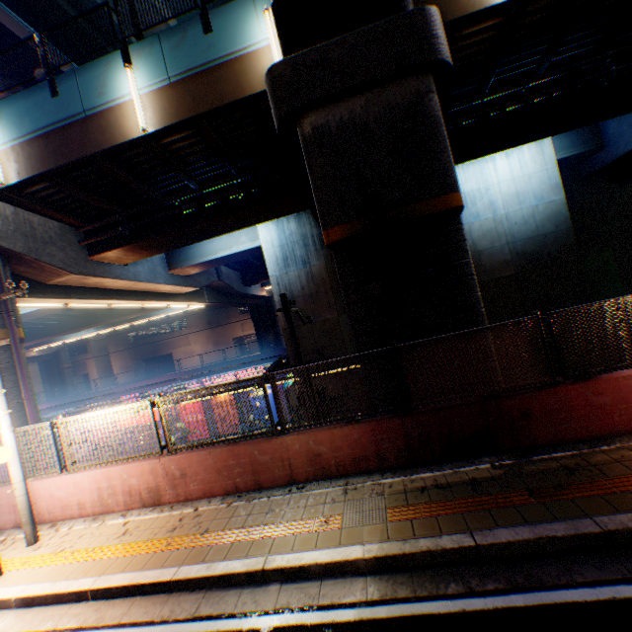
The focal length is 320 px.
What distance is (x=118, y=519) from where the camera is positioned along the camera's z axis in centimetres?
653

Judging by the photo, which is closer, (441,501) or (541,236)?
(441,501)

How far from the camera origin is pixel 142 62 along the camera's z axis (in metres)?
8.93

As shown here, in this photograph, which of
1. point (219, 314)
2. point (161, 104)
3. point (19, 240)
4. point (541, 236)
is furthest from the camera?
point (219, 314)

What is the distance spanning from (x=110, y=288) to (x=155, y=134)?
9.65 m

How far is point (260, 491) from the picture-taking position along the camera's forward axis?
6.23 metres

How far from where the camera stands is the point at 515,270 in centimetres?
1568

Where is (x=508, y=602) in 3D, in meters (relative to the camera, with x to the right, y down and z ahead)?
(1.97, 2.94, 3.24)

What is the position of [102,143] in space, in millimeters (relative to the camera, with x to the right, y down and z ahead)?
(-6253, -5040, 9242)

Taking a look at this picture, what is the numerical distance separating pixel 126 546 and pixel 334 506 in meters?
3.69

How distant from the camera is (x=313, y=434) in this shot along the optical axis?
6082 millimetres

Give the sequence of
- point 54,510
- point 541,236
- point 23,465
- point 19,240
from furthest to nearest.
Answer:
point 541,236 > point 19,240 > point 54,510 > point 23,465

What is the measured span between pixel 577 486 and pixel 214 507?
19.6ft

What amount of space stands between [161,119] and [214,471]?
9338 mm

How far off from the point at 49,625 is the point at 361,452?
5.13m

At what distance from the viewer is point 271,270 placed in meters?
17.7

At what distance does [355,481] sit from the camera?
5797 millimetres

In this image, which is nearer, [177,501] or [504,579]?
[504,579]

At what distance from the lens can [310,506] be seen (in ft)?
17.7

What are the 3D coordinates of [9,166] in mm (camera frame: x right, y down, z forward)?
(-9476, -4623, 9766)

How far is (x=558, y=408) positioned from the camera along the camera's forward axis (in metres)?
5.39

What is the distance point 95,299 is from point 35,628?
43.6ft
